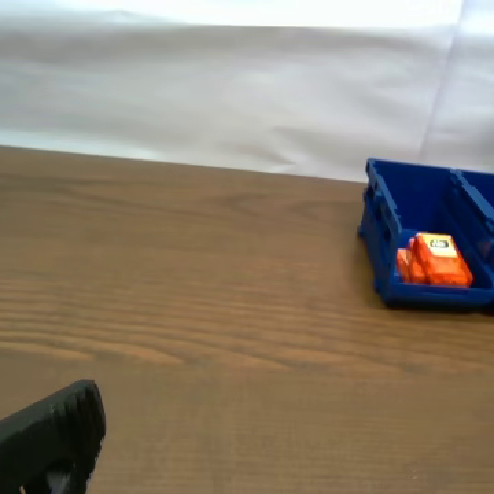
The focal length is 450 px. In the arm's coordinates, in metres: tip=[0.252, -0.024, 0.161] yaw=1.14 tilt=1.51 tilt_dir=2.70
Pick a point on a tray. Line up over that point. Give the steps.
Tray: pixel (400, 275)
Where the gripper would land: below the picture
Error right in the picture: about 0.087 m
Error up in the picture: about 0.280 m
Picture right, in the arm's axes = (cos(yaw), sin(yaw)) = (cos(1.14), sin(1.14)) = (0.418, 0.909)
Picture up, in the arm's axes = (-sin(yaw), cos(yaw)) = (-0.909, 0.418)
Move = error right * picture right + error up * picture up = 0.087 * (0.418, 0.909) + 0.280 * (-0.909, 0.418) = (-0.218, 0.196) m
Goal = tip + move = (0.252, -0.024) + (-0.218, 0.196) = (0.034, 0.172) m
Distance to move = sqrt((-0.218)^2 + 0.196^2) = 0.293 m
Lined up before the move (within 0.02 m)? 0.293 >= 0.02, so no
